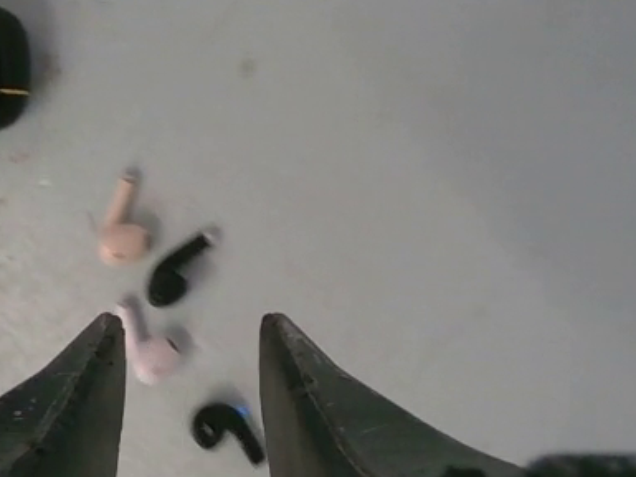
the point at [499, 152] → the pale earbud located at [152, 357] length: 13.4cm
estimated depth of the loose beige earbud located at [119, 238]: 24.4cm
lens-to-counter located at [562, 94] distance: 23.4cm
